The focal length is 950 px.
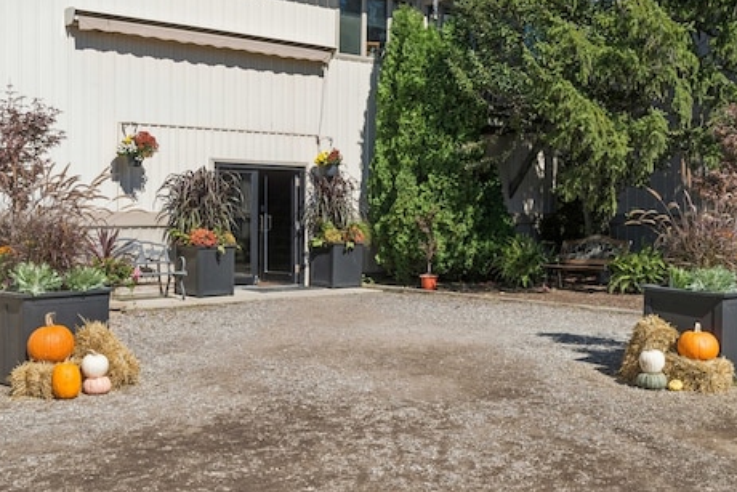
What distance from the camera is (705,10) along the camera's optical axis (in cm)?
1328

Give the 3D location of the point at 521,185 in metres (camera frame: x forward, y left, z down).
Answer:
(17.87, -2.91, -1.16)

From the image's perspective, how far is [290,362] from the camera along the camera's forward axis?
8.77m

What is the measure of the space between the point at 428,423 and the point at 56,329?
302 centimetres

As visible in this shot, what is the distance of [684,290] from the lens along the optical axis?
25.9ft

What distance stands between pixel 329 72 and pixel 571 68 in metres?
4.33

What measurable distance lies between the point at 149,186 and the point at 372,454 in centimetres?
903

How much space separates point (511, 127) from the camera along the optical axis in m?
15.4

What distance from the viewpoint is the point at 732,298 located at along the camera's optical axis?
772 centimetres

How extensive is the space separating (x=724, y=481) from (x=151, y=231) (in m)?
10.3

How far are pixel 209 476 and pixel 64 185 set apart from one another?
4822 millimetres

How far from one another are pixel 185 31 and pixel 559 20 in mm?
5427

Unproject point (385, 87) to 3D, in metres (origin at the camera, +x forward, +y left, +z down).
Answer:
(15.54, -0.28, -2.62)

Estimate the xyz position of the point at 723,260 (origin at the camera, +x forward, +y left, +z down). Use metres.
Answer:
(8.24, -3.12, 0.13)

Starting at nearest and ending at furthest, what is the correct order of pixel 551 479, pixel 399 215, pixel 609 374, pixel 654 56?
pixel 551 479 → pixel 609 374 → pixel 654 56 → pixel 399 215

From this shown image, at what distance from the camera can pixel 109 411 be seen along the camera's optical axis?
682 centimetres

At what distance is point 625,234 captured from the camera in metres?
18.5

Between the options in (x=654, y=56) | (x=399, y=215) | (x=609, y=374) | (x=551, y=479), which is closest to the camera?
(x=551, y=479)

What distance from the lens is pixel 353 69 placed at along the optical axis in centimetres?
1608

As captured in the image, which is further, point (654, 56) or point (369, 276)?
point (369, 276)

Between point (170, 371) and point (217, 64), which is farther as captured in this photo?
point (217, 64)

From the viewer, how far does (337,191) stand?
1542 centimetres
